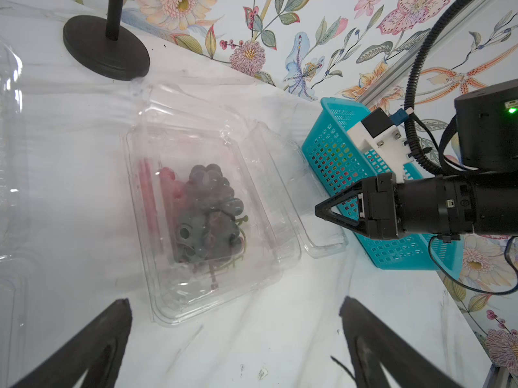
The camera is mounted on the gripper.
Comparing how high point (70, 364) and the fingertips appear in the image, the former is lower.
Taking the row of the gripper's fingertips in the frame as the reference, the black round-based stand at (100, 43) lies above it.
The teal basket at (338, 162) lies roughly 38.3 centimeters from the fingertips.
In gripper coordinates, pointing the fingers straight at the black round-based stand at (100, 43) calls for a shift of 18.8 centimeters to the left and 12.0 centimeters up.
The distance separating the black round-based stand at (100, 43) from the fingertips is 36.7 centimeters.
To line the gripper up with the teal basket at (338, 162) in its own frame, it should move 19.1 centimeters to the right and 5.6 centimeters down.
